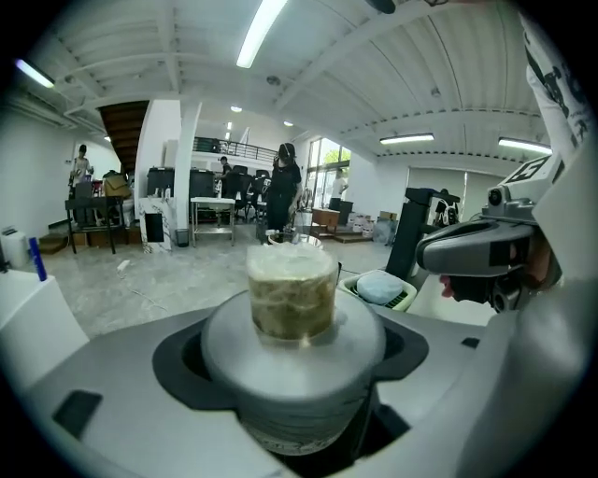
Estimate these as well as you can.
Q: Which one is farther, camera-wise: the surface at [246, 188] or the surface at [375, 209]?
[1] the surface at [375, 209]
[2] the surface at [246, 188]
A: [1] the surface at [375, 209]
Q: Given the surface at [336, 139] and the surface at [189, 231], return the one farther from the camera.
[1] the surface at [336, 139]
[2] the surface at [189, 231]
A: [1] the surface at [336, 139]
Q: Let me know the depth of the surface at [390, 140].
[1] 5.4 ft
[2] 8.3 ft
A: [2] 8.3 ft
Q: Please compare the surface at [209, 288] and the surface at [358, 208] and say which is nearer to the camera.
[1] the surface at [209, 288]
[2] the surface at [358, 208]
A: [1] the surface at [209, 288]
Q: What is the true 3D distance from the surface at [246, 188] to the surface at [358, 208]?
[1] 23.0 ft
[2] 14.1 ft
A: [2] 14.1 ft
